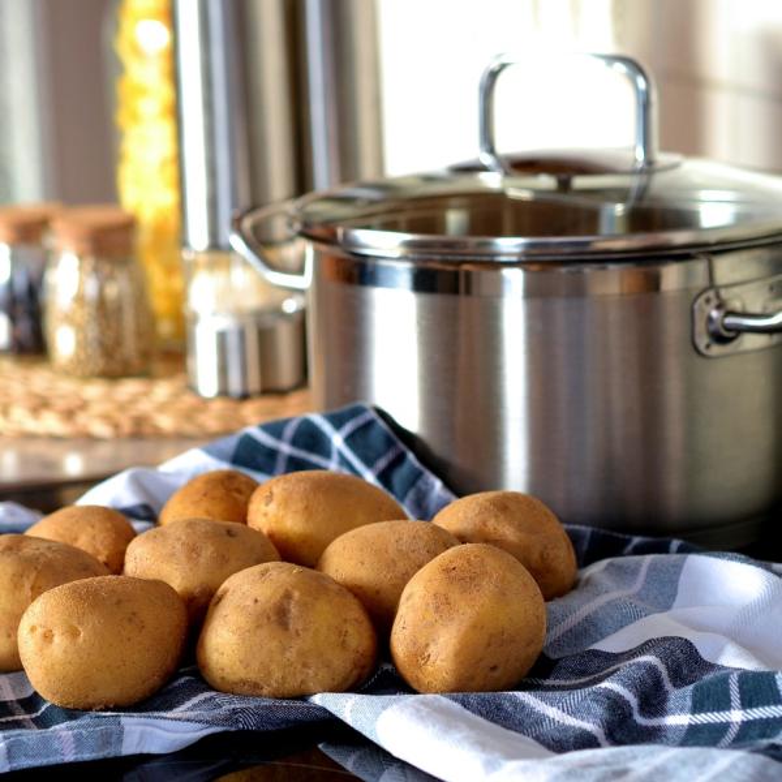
Operator: Does the potato at [284, 634] measure less than 0.2 m from side to side?
Robot: Yes.
Operator: Compute the real length of the glass spice jar at [97, 296]. Answer in a sentence.
Robot: Based on the photo, the length of the glass spice jar at [97, 296] is estimated at 0.11 m.
Operator: Would you mind estimating how wide the pot lid handle at [609, 60] is? Answer in a sentence.
Robot: The pot lid handle at [609, 60] has a width of 0.08 m.
Operator: Please estimate the real-world length of the wooden jar lid at [95, 231], taking its longest visible dimension. Answer in a sentence.
Robot: Judging from the image, the wooden jar lid at [95, 231] is about 0.05 m long.
Operator: Would a 0.11 m slot accommodate the glass spice jar at [97, 296] widthwise?
Robot: Yes.
